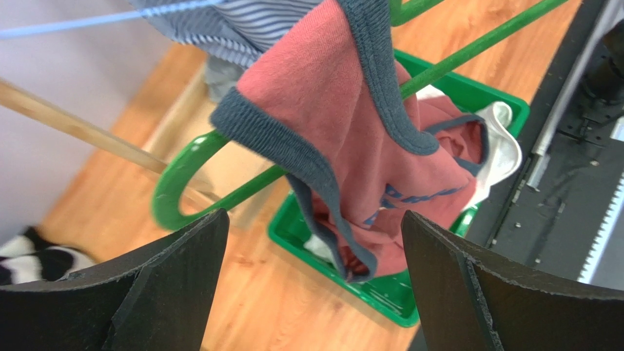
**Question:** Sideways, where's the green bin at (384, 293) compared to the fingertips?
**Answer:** 0.103 m to the right

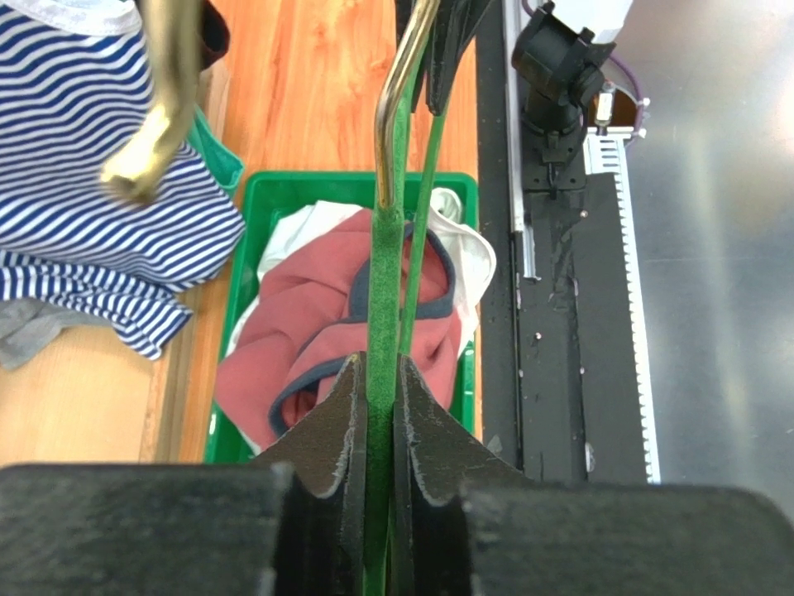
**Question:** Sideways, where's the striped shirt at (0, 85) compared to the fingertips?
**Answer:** 0.230 m to the left

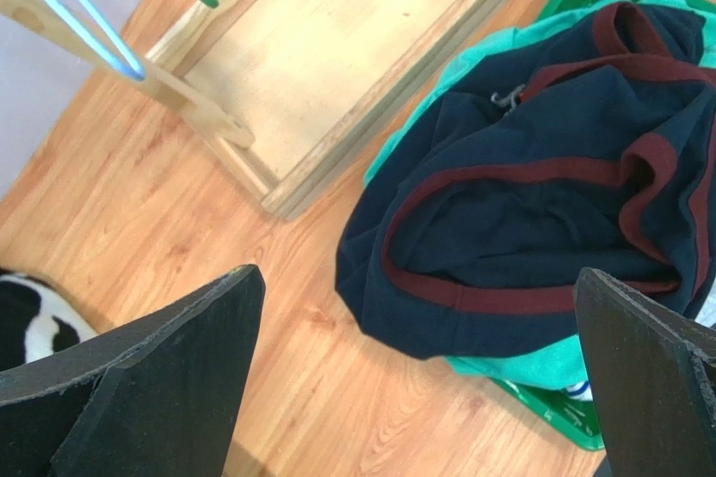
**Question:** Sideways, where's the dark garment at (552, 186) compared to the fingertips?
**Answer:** 0.089 m to the right

